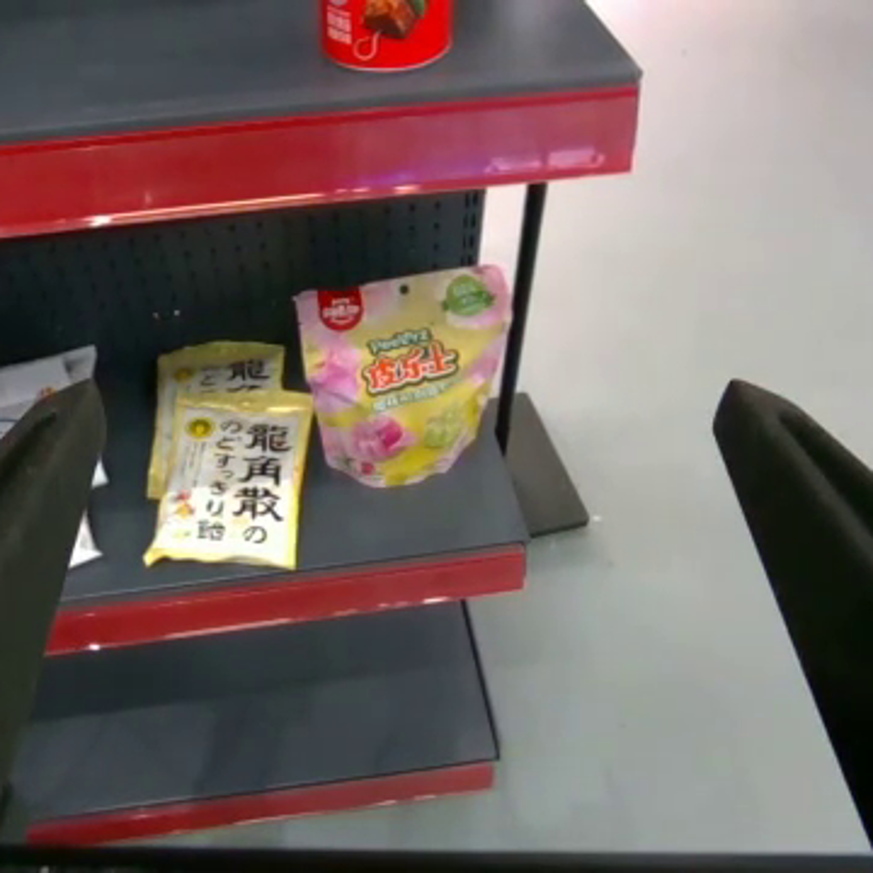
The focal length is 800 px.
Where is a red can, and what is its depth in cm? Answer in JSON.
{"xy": [377, 49], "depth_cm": 38.0}
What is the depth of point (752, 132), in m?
1.967
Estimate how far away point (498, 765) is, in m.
1.085
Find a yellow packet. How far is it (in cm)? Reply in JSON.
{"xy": [231, 500], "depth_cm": 71.5}
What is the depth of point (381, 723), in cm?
101.9
